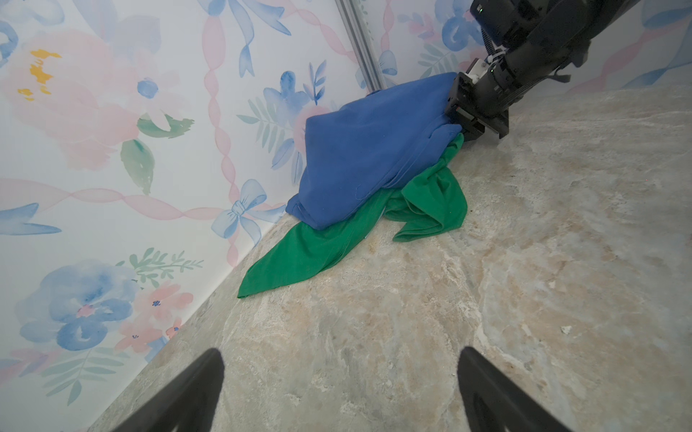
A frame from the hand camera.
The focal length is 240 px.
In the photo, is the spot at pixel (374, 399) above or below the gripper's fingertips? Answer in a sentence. In the photo, the spot at pixel (374, 399) is below the gripper's fingertips.
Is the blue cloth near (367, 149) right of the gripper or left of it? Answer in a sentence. Measured against the claw, the blue cloth near (367, 149) lies right.
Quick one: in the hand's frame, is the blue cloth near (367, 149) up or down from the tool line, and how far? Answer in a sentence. Measured in the wrist cam image, the blue cloth near (367, 149)'s vertical distance from the end effector's aim line is 0.3 inches up.
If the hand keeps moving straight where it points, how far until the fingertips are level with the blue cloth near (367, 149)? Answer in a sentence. To be level with the blue cloth near (367, 149), the gripper must still advance 13.1 inches.
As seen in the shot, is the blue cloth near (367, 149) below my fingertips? No.
